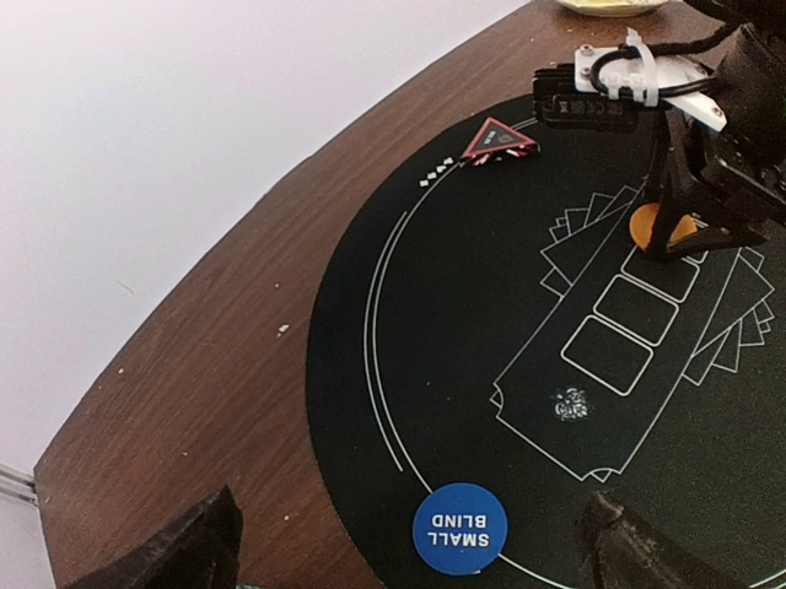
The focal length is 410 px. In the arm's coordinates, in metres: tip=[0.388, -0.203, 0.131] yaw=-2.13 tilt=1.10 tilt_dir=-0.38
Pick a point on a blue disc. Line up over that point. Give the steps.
Blue disc: at (459, 527)
Spot straight below the gripper: (485, 544)
Error right in the image ~ -0.013 m
Error up in the image ~ 0.011 m
Image right, in the arm's axes = (cos(yaw), sin(yaw)) = (cos(-2.13), sin(-2.13)) = (-0.531, -0.848)
Image up, in the arm's axes = (-sin(yaw), cos(yaw)) = (0.848, -0.531)
Move = error right * image right + error up * image up = -0.013 * (-0.531, -0.848) + 0.011 * (0.848, -0.531) = (0.016, 0.005) m
New position = tip + move = (0.388, -0.203) + (0.016, 0.005) = (0.404, -0.198) m
Length of the move = sqrt(0.016**2 + 0.005**2) = 0.017 m
Lined up before moving (within 0.02 m)? 0.017 < 0.02, so yes
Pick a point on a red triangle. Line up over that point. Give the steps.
Red triangle: at (486, 141)
Spot straight below the gripper: (485, 544)
Error right in the image ~ 0.039 m
Error up in the image ~ 0.302 m
Image right, in the arm's axes = (cos(yaw), sin(yaw)) = (cos(-2.13), sin(-2.13)) = (-0.531, -0.848)
Image up, in the arm's axes = (-sin(yaw), cos(yaw)) = (0.848, -0.531)
Move = error right * image right + error up * image up = 0.039 * (-0.531, -0.848) + 0.302 * (0.848, -0.531) = (0.235, -0.193) m
New position = tip + move = (0.388, -0.203) + (0.235, -0.193) = (0.623, -0.396) m
Length of the move = sqrt(0.235**2 + (-0.193)**2) = 0.304 m
Lined up before moving (within 0.02 m)? 0.304 >= 0.02, so no
